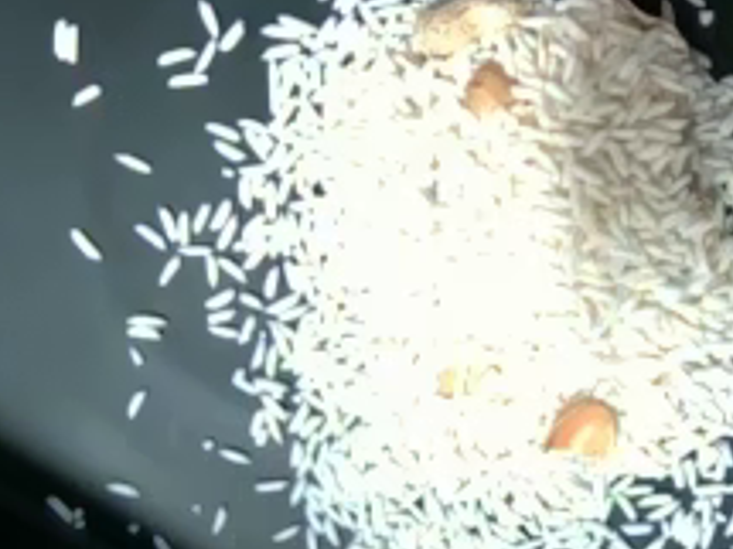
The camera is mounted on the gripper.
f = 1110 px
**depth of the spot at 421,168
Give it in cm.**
Roughly 19.9 cm

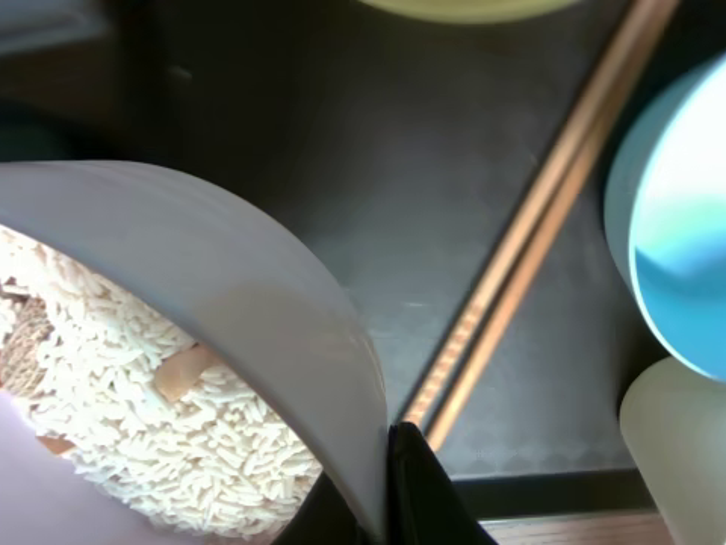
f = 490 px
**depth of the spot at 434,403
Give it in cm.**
Roughly 21.9 cm

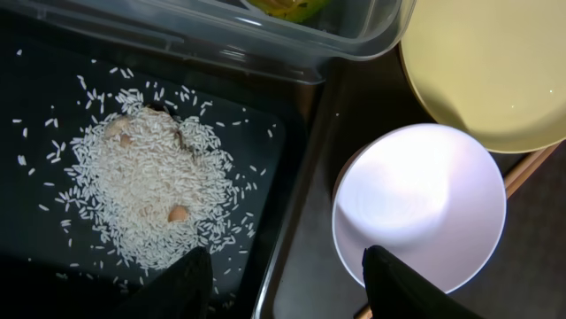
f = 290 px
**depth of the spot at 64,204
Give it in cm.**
Roughly 20.8 cm

